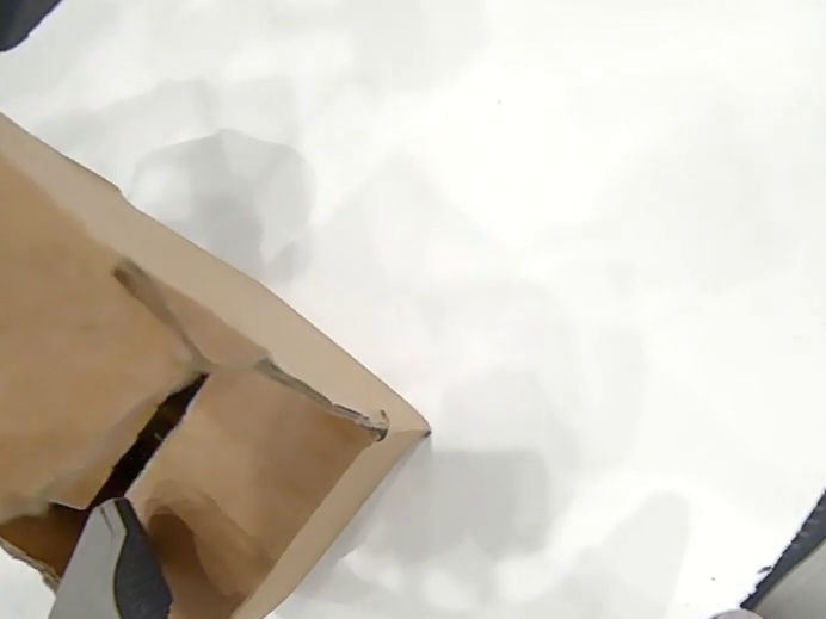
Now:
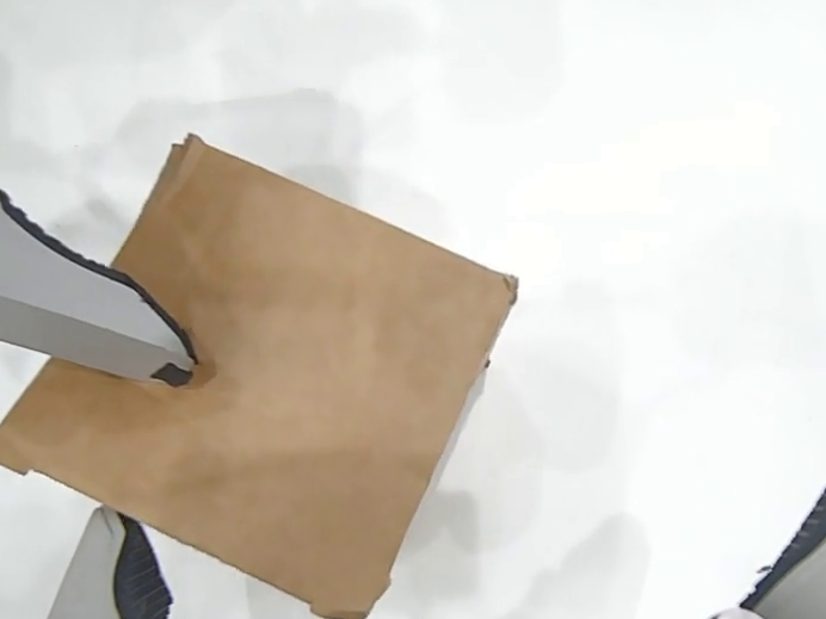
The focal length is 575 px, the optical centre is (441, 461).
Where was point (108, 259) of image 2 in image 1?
hidden
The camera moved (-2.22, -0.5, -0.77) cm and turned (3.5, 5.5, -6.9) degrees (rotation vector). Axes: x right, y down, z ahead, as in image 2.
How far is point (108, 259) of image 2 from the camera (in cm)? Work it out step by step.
In image 1: hidden, so can't triangulate
Estimated depth ≈ 20.4 cm
